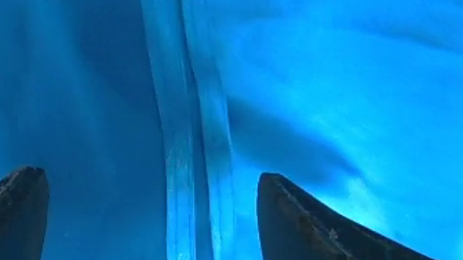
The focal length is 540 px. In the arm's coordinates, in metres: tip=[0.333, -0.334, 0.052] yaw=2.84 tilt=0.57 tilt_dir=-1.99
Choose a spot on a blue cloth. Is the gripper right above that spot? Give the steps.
Blue cloth: pixel (171, 18)
Spot straight below the gripper: (145, 147)
Gap right in the image: about 0.009 m
Gap up in the image: about 0.041 m
Image right, in the arm's axes = (cos(yaw), sin(yaw)) = (cos(2.84), sin(2.84)) = (-0.955, 0.297)
Image up, in the arm's axes = (-sin(yaw), cos(yaw)) = (-0.297, -0.955)
Move = gap right * image right + gap up * image up = 0.009 * (-0.955, 0.297) + 0.041 * (-0.297, -0.955) = (-0.021, -0.036) m
Target = tip + move = (0.333, -0.334) + (-0.021, -0.036) = (0.312, -0.370) m
Distance to move = sqrt((-0.021)^2 + (-0.036)^2) = 0.042 m
Lined up (within 0.02 m)? 0.042 >= 0.02, so no
